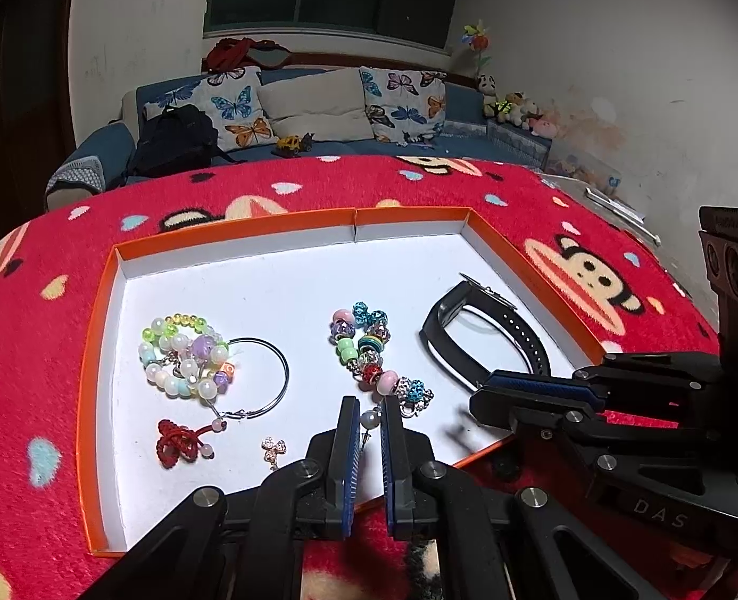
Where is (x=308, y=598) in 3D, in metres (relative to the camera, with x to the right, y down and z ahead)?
(-0.025, 0.119, 0.088)

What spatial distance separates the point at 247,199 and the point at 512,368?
0.277 metres

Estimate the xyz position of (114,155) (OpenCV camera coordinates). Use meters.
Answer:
(-1.042, -0.613, 0.939)

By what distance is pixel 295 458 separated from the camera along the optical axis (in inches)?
5.26

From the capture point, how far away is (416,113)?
169.8 centimetres

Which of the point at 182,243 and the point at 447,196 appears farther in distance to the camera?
the point at 447,196

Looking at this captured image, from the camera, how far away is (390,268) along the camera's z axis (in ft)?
0.805

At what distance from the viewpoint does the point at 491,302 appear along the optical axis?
213 mm

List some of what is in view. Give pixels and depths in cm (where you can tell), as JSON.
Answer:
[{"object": "black watch band", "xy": [483, 344]}, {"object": "black backpack", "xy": [175, 139], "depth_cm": 103.1}, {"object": "red monkey-print blanket", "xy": [26, 322]}, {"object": "colourful charm bracelet", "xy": [372, 354]}, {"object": "hoop", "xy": [284, 363]}, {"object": "orange-rimmed white tray", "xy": [106, 290], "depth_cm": 15.3}]

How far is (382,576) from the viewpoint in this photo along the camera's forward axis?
0.327ft

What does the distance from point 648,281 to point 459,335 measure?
14.08 inches

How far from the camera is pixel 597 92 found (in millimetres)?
1367

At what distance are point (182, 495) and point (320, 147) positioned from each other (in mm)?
1551

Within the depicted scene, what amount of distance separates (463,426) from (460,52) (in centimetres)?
312.9

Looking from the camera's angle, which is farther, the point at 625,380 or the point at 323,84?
the point at 323,84

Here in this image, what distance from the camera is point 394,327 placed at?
0.664 ft

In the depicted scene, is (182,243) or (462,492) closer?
(462,492)

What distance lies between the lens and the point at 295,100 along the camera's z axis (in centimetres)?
141.7
